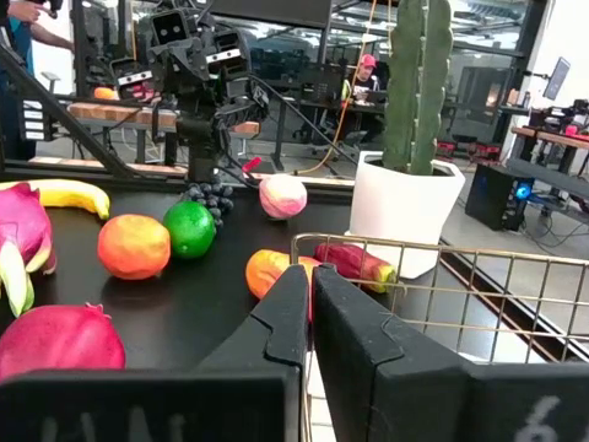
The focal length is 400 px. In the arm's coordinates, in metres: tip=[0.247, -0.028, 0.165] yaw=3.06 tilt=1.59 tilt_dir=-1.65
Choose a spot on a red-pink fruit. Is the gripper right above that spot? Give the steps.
Red-pink fruit: pixel (61, 337)
Where the gripper would land: below the image
Gap right in the image: about -0.126 m
Gap up in the image: about 0.103 m
Image right, in the arm's axes = (cos(yaw), sin(yaw)) = (cos(3.06), sin(3.06)) = (-0.997, 0.082)
Image up, in the arm's axes = (-sin(yaw), cos(yaw)) = (-0.082, -0.997)
Move = gap right * image right + gap up * image up = -0.126 * (-0.997, 0.082) + 0.103 * (-0.082, -0.997) = (0.117, -0.113) m
New position = tip + move = (0.247, -0.028) + (0.117, -0.113) = (0.364, -0.141) m
Distance to move = sqrt(0.117^2 + (-0.113)^2) = 0.163 m
Lined up (within 0.02 m)? 0.163 >= 0.02, so no
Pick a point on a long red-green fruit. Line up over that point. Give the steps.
Long red-green fruit: pixel (342, 253)
Where the gripper would land: below the image
Gap right in the image: about 0.092 m
Gap up in the image: about 0.364 m
Image right, in the arm's axes = (cos(yaw), sin(yaw)) = (cos(3.06), sin(3.06)) = (-0.997, 0.082)
Image up, in the arm's axes = (-sin(yaw), cos(yaw)) = (-0.082, -0.997)
Move = gap right * image right + gap up * image up = 0.092 * (-0.997, 0.082) + 0.364 * (-0.082, -0.997) = (-0.122, -0.355) m
New position = tip + move = (0.247, -0.028) + (-0.122, -0.355) = (0.125, -0.383) m
Distance to move = sqrt((-0.122)^2 + (-0.355)^2) = 0.375 m
Lined up already (within 0.02 m)? 0.375 >= 0.02, so no
